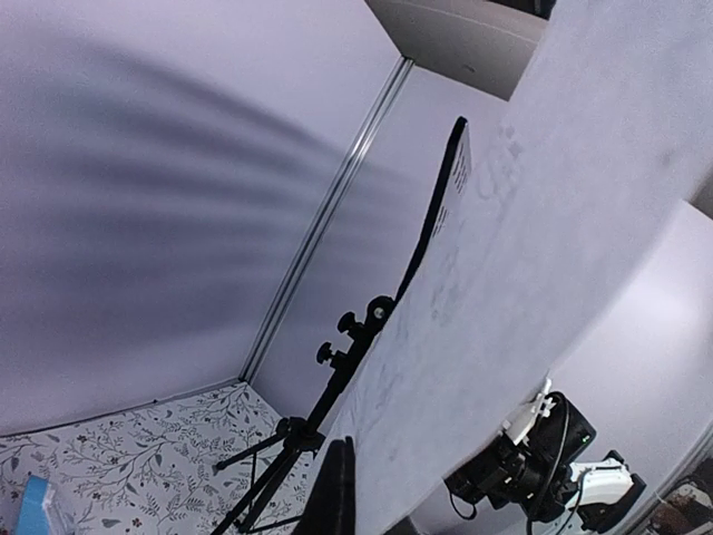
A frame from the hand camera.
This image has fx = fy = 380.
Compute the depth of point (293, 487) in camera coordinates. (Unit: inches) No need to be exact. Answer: Around 28 inches.
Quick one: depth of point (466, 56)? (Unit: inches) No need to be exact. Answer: It's about 108 inches away.
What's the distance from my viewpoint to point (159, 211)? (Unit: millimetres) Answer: I'd say 538 millimetres.
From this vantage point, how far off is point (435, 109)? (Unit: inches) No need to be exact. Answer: I'd estimate 32 inches.
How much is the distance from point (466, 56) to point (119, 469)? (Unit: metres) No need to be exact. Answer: Approximately 3.32 metres.
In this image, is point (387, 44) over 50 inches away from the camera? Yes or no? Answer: no
